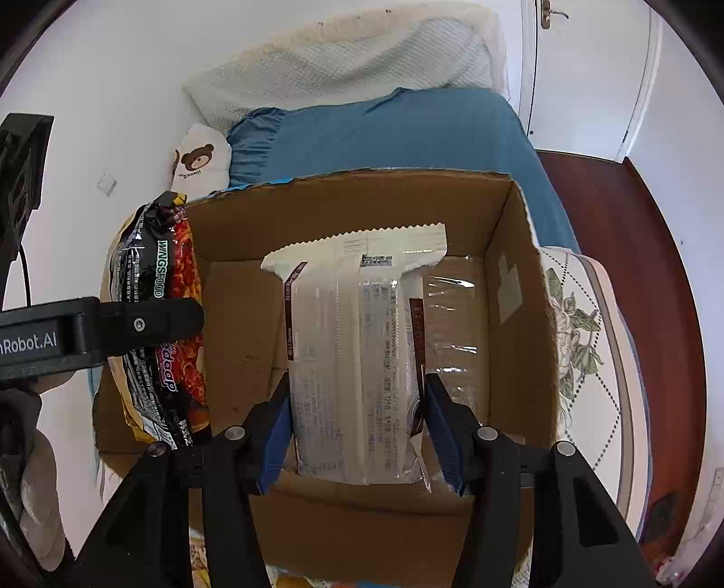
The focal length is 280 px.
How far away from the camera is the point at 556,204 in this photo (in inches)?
23.73

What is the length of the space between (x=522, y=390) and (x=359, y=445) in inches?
4.72

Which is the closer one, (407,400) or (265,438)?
(265,438)

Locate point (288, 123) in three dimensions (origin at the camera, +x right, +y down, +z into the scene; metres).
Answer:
(-0.320, -0.836, 1.049)

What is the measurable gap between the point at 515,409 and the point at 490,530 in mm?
142

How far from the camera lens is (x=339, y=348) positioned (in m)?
0.10

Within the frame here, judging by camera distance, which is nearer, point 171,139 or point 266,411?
point 266,411

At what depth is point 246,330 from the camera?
0.871 feet

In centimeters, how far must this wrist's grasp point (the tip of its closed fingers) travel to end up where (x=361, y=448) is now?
3.7

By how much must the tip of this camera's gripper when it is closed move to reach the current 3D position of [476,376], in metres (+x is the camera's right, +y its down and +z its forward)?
(0.096, 0.022, 0.084)

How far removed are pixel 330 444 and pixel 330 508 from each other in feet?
0.47

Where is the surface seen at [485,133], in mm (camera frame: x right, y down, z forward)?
(432, -594, 750)

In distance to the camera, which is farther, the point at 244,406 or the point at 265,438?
the point at 244,406

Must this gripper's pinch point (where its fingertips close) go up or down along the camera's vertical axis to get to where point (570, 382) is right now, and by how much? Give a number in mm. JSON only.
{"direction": "down", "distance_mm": 32}

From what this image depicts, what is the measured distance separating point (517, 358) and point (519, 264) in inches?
2.58

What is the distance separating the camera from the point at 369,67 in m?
0.88

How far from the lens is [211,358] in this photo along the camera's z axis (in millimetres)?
264

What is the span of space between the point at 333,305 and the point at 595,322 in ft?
0.89

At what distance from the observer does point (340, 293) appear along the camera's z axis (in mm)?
100

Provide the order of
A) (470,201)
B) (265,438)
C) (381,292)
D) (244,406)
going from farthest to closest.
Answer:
(244,406)
(470,201)
(381,292)
(265,438)

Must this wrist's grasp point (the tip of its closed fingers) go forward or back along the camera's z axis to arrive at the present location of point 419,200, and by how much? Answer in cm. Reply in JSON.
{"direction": "forward", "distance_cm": 7.4}

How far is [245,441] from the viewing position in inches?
2.84

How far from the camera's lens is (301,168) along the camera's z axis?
917mm

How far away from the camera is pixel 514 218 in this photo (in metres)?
0.17

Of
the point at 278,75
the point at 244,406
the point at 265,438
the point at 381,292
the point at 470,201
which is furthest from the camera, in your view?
the point at 278,75

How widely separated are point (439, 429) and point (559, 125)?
1811 mm

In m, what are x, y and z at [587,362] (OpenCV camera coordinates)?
(0.213, 0.052, 0.192)
